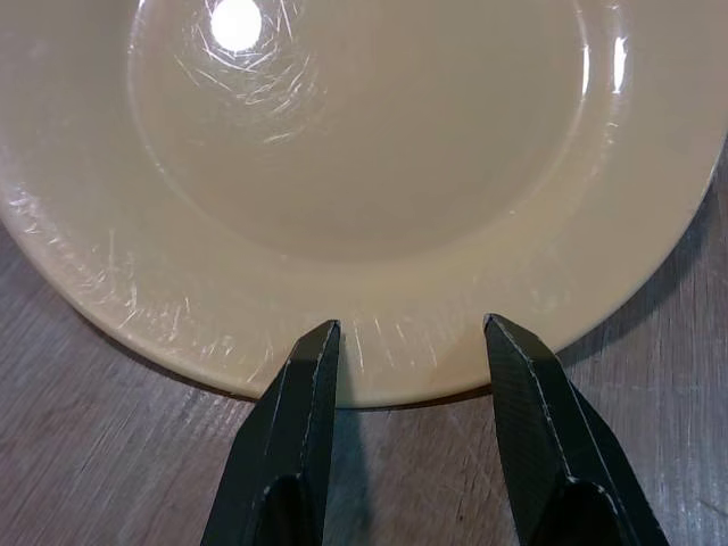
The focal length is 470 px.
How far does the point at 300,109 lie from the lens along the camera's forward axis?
0.387 feet

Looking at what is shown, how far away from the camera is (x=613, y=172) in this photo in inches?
4.77

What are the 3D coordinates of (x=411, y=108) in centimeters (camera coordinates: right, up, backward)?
(1.1, 4.2, -12.0)

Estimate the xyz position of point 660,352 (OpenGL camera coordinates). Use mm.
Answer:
(73, -20, -114)

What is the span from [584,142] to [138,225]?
11.8 cm

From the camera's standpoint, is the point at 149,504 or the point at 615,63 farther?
the point at 615,63

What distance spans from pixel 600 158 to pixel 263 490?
0.377 feet

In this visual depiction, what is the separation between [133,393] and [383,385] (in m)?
0.06

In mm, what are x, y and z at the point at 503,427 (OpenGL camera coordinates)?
(27, -31, -92)

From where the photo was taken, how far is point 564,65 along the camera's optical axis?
12.7 centimetres

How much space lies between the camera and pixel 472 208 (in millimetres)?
123

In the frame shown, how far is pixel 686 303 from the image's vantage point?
0.12 meters

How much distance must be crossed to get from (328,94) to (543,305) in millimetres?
75

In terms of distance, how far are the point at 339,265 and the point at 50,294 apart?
7.3 centimetres

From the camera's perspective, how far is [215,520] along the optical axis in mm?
62

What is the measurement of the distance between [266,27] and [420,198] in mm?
61

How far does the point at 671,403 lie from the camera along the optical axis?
0.367 ft

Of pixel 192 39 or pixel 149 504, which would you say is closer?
pixel 149 504

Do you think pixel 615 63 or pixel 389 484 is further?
pixel 615 63

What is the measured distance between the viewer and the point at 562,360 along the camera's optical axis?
11.2 cm

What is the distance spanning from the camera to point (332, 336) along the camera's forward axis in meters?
0.10
